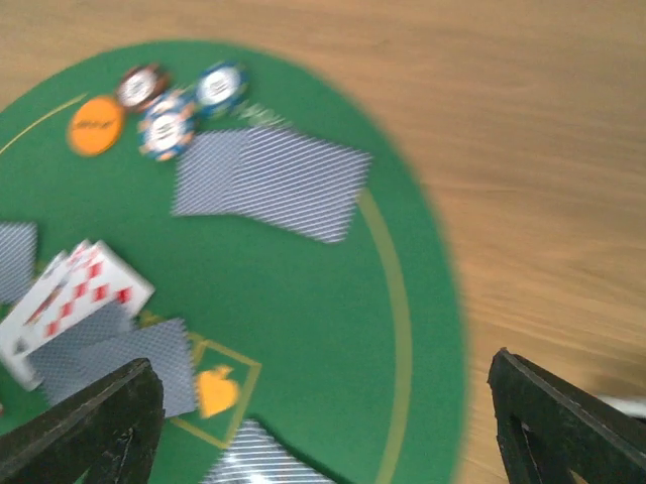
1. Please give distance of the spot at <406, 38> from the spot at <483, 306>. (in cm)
Around 18.8 cm.
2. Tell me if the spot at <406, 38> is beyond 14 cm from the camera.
yes
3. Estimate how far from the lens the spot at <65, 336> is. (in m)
Roughly 0.283 m.
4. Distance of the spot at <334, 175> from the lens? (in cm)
Depth: 26.3 cm.
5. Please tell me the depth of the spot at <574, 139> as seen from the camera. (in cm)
Approximately 23.5 cm.
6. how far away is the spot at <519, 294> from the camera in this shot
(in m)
Its depth is about 0.226 m.
